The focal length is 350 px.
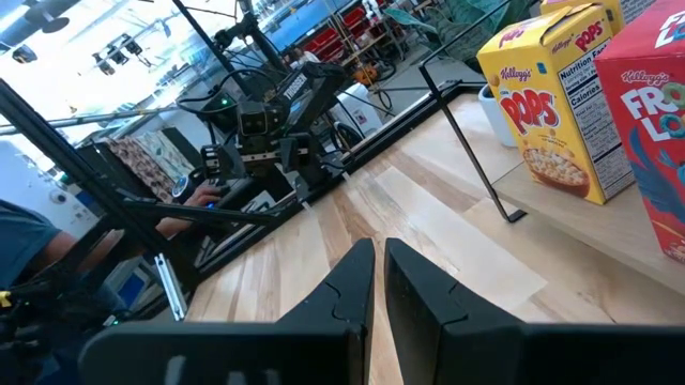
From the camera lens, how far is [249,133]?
23.53 inches

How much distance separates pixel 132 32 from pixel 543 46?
4.40 metres

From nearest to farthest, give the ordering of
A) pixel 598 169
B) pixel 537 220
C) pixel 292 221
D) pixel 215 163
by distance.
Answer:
1. pixel 598 169
2. pixel 537 220
3. pixel 215 163
4. pixel 292 221

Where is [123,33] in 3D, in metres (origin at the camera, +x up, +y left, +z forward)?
(1.662, 2.283, 3.561)

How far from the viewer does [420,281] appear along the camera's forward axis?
2.93 inches

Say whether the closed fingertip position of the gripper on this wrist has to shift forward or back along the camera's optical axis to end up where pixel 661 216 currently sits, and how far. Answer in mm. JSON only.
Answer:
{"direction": "forward", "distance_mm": 63}

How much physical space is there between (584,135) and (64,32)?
4613mm

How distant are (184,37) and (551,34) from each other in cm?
433.2

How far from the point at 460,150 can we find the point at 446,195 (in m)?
0.12

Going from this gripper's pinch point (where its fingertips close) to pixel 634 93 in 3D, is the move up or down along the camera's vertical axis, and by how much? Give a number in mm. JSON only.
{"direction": "up", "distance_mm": 61}

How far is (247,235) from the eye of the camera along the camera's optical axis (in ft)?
2.62

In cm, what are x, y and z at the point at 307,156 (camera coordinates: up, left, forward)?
(6.9, 6.7, 64.4)

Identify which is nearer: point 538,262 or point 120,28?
point 538,262

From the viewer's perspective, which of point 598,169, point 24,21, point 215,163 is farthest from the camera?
point 24,21

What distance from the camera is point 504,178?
318 mm

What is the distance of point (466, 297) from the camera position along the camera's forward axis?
6.8 cm

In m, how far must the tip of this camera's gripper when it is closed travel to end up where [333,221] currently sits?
0.49

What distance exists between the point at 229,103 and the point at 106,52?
388.6cm

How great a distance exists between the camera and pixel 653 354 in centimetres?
3.4

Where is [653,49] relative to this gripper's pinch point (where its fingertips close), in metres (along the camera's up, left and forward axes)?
(0.074, -0.108, 0.023)

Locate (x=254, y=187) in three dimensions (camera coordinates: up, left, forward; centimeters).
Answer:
(2.0, 29.7, 115.2)

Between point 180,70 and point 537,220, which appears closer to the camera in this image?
point 537,220

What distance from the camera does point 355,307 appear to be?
0.208 ft

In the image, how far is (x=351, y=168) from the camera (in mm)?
775

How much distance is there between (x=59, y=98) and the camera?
3.51 meters

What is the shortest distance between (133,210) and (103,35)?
12.602 ft
